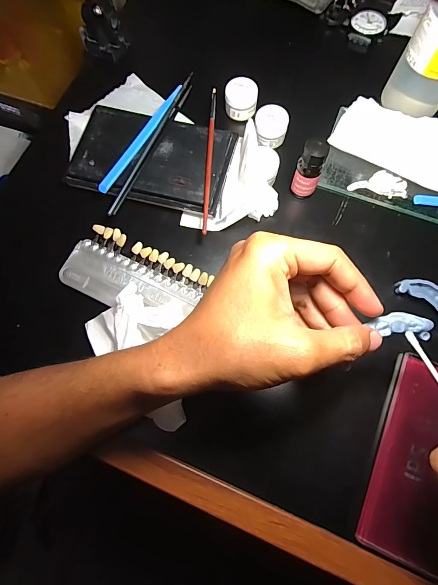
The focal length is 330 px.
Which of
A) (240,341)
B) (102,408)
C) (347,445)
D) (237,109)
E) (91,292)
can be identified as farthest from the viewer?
(237,109)

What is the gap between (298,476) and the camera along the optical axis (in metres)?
0.261

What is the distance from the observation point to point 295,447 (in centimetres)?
26.8

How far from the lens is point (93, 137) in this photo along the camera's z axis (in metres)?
0.325

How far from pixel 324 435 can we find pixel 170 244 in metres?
0.215

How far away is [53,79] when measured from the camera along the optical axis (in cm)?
51.2

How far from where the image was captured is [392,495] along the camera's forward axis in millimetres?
250

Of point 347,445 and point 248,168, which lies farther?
point 248,168

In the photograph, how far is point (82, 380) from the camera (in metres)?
0.194

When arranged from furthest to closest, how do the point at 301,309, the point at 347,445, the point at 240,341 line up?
1. the point at 347,445
2. the point at 301,309
3. the point at 240,341

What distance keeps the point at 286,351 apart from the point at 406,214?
23.5 cm

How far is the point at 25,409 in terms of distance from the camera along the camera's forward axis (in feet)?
0.660

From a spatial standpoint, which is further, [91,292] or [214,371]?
[91,292]

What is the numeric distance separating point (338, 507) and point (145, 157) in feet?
1.128

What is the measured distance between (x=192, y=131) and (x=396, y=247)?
0.749ft

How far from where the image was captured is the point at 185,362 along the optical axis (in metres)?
0.180

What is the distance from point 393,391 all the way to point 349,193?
0.622 ft

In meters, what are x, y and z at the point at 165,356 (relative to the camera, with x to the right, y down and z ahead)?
(-0.031, 0.036, 0.185)

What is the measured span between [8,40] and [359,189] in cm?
50.2

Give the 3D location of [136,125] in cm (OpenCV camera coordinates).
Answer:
(-8.2, -16.4, 32.1)

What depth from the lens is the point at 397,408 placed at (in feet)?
0.881

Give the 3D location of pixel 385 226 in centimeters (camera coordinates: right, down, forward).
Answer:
(16.2, -6.4, 31.6)

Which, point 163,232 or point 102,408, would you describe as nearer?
point 102,408
